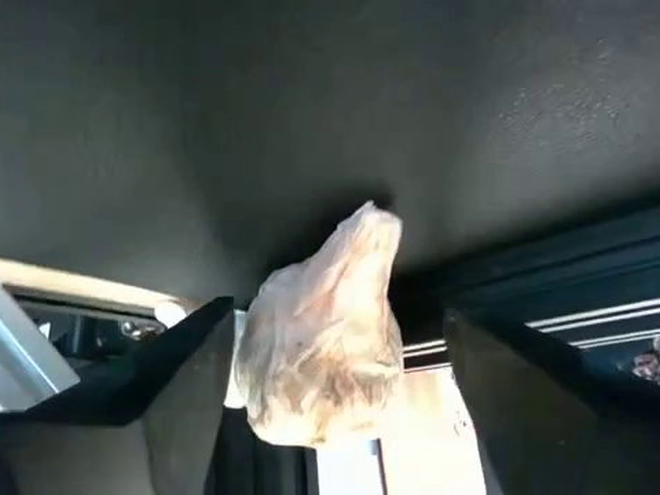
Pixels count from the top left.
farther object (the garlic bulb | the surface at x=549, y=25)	the garlic bulb
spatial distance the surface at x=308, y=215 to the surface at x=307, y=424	51 mm
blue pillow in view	no
